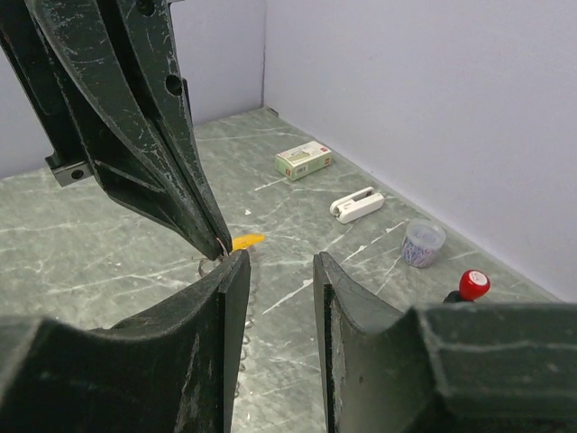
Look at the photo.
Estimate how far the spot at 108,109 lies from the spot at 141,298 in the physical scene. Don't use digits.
thirty-nine centimetres
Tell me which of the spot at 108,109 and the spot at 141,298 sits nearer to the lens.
the spot at 108,109
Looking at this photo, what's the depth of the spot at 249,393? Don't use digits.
forty centimetres
